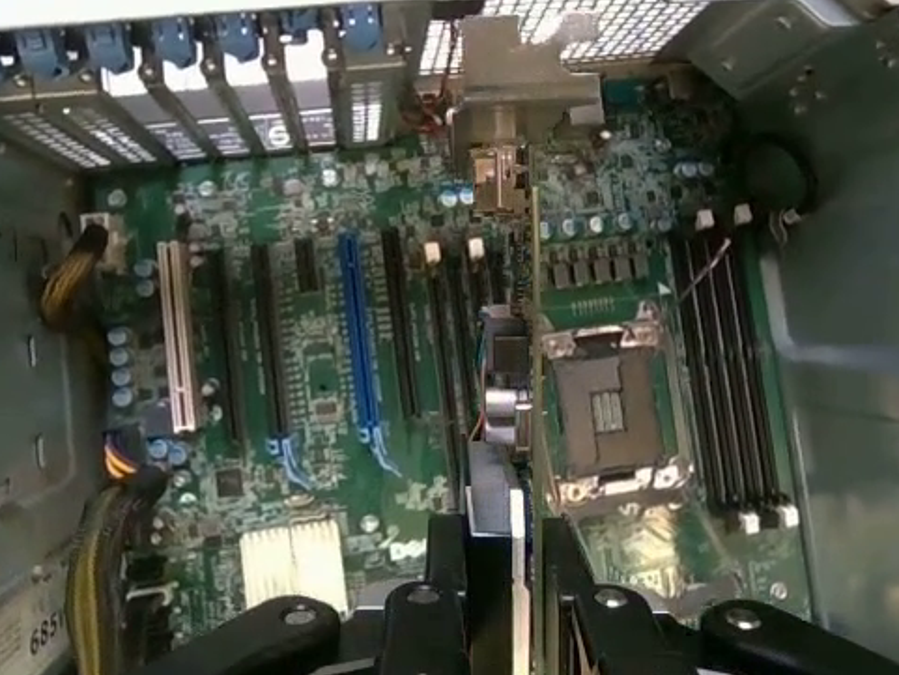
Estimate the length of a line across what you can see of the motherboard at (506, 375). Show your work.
Real span ≈ 31.7 cm
Opposite edges: (107, 432), (768, 339)
Span in pixels = √((768 − 107)² + (432 − 339)²) = 668 px
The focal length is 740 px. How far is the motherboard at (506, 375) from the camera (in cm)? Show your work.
Depth = focal length × real span ÷ span in pixels = 740 × 31.7 ÷ 668 = 35.1 cm
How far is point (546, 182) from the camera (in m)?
0.371
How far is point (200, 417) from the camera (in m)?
0.337
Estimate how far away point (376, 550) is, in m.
0.339
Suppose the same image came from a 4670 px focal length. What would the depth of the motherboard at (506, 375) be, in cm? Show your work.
Depth = focal length × real span ÷ span in pixels = 4670 × 31.7 ÷ 668 = 221.6 cm
